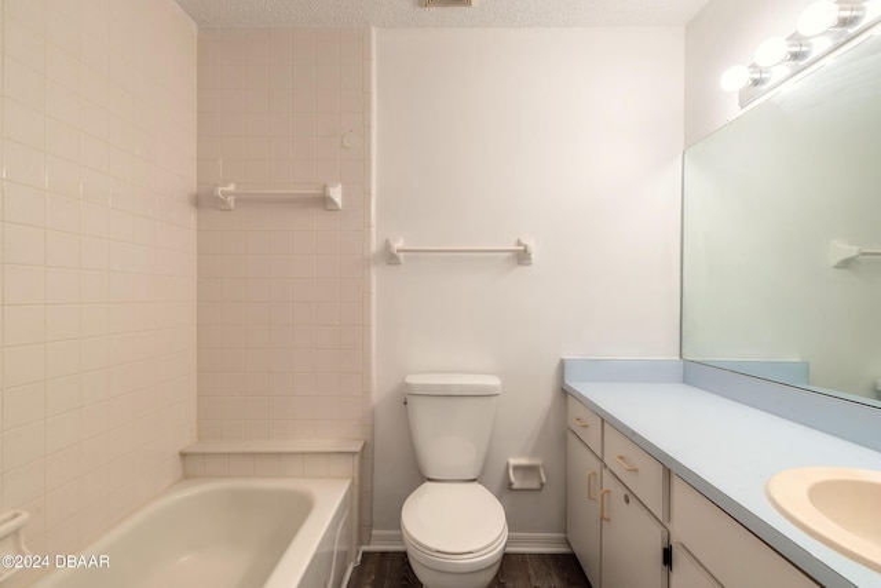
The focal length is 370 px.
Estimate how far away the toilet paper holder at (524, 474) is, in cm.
170.2
